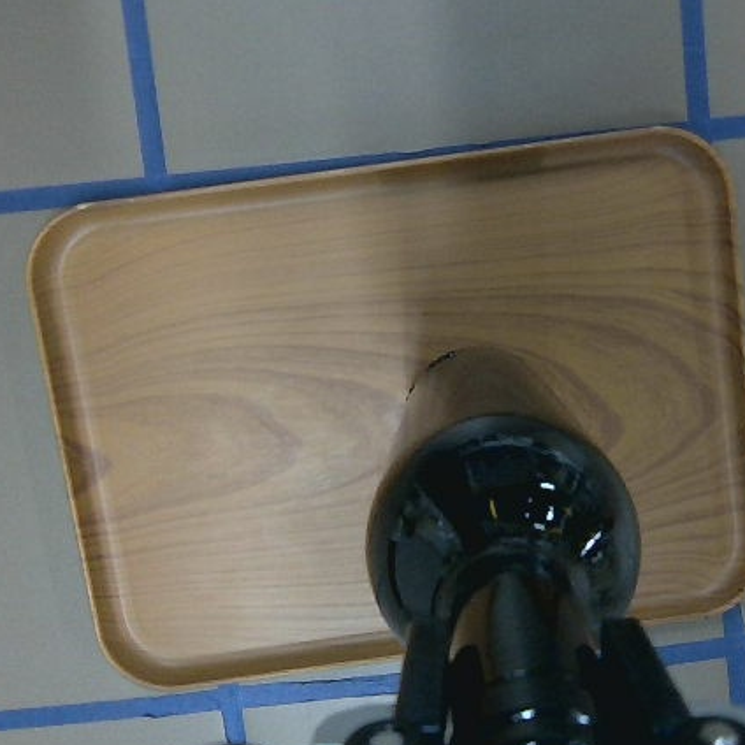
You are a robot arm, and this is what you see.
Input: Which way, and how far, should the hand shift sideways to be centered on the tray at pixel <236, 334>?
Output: 0.114 m to the left, roughly.
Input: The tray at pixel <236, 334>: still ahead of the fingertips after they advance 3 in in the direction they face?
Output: yep
